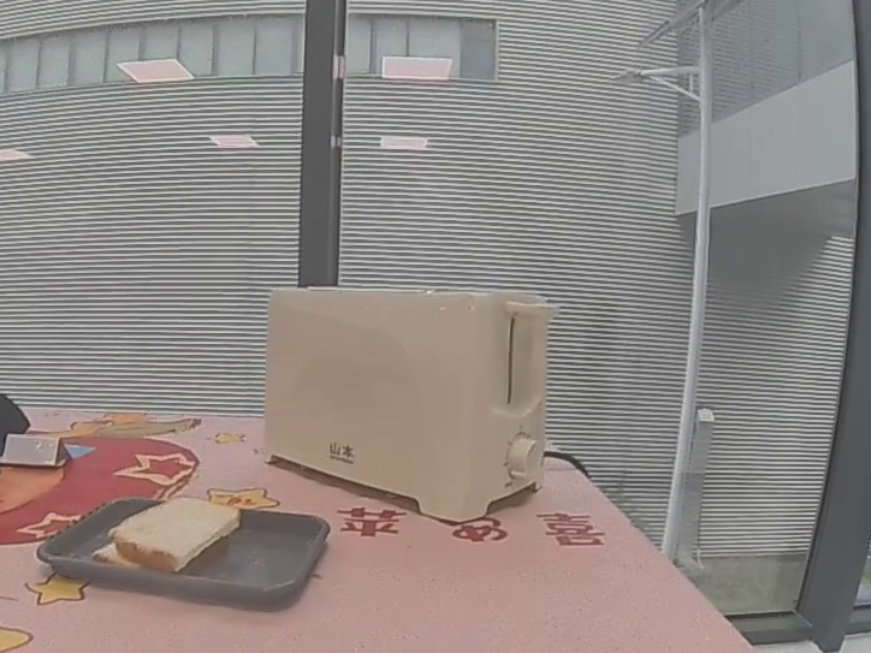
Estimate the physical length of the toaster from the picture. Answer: 240 mm
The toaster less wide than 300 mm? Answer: yes
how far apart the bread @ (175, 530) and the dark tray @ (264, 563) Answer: 55 mm
